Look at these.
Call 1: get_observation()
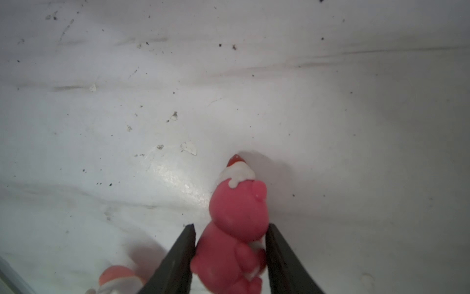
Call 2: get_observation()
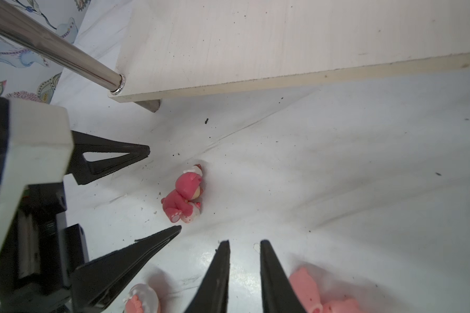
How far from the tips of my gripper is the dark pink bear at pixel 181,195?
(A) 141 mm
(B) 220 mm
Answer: (A)
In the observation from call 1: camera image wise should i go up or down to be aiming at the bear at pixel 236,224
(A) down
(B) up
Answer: (B)
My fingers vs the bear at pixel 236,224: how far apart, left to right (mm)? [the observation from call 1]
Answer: Right by 5 mm
